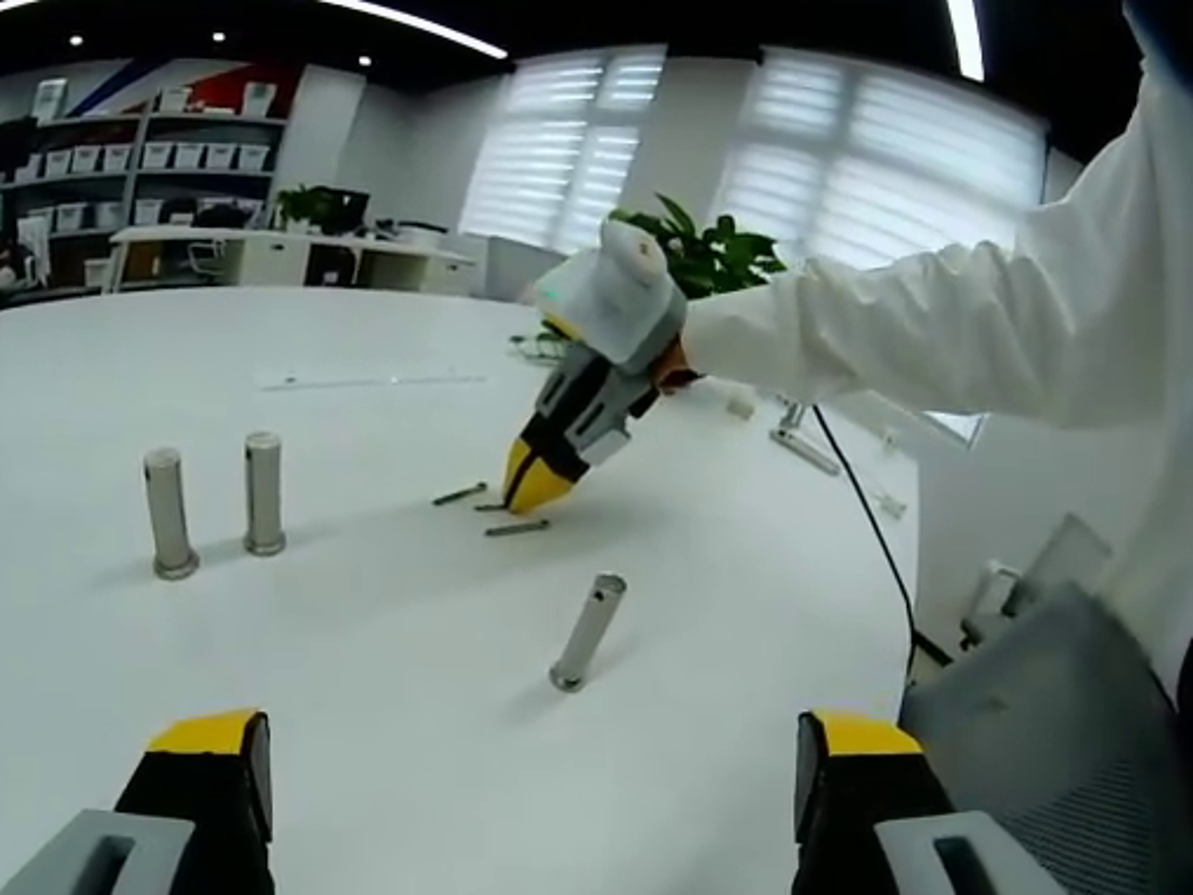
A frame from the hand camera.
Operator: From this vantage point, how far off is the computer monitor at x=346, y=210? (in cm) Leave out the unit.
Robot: 303.3
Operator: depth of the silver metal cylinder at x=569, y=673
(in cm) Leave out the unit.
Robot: 22.4
